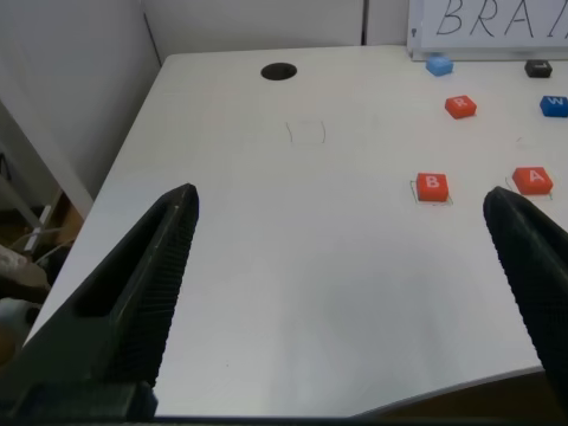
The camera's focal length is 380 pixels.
the surface at column 72, row 255 distance from viewpoint - 394 mm
measured distance the surface at column 120, row 200 to the surface at column 423, row 44 - 513 mm
the surface at column 423, row 44 depth estimate - 605 mm
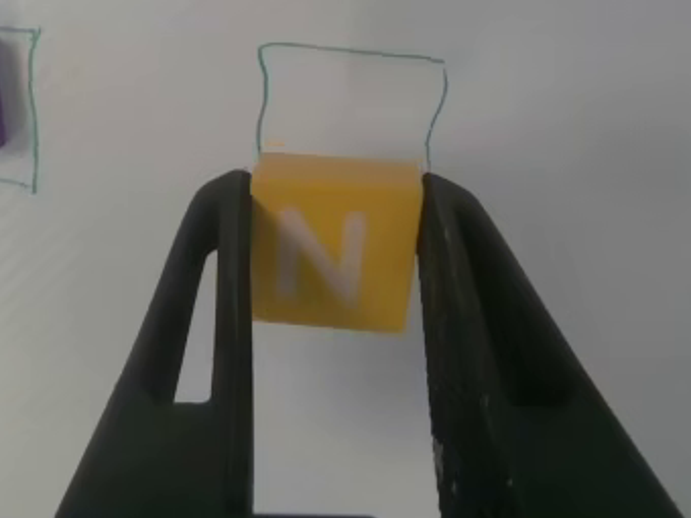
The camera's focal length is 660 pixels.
the surface at column 616, row 445 distance from viewpoint - 80 mm
measured distance the surface at column 401, row 149 to the surface at column 92, row 317 - 103 mm
the surface at column 401, row 149 depth estimate - 186 mm
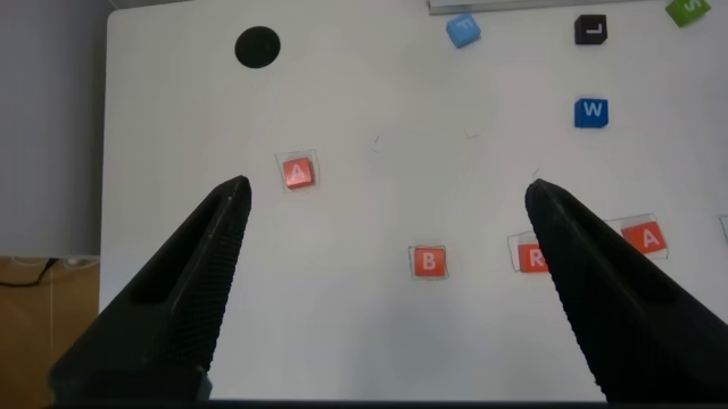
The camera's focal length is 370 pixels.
the surface at column 275, row 49 distance from viewpoint - 460 mm
measured distance the surface at column 99, row 164 to the surface at column 509, row 330 - 548 mm
the surface at column 358, row 295 depth estimate - 404 mm
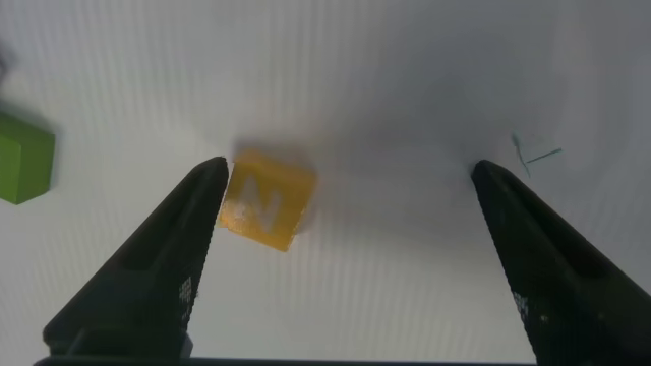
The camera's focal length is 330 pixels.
the surface at column 548, row 71 distance from viewpoint - 111 mm
measured distance the surface at column 620, row 326 to the surface at column 540, row 117 - 75 mm
the surface at column 425, row 227 depth estimate - 135 mm
